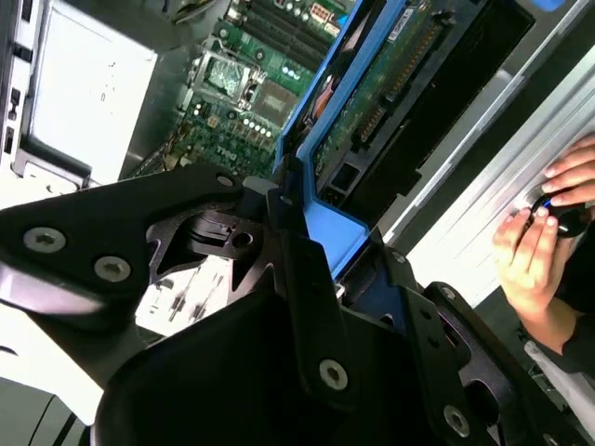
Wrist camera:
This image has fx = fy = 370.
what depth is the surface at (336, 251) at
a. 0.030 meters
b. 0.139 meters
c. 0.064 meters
b. 0.139 meters

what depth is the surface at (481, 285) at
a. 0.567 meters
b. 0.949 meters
a. 0.567 meters

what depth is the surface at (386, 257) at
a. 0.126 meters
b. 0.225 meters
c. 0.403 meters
a. 0.126 meters

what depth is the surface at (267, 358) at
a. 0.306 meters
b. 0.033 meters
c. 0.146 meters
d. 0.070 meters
d. 0.070 meters

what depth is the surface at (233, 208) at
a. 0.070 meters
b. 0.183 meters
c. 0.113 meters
c. 0.113 meters

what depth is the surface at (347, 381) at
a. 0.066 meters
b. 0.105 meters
a. 0.066 meters

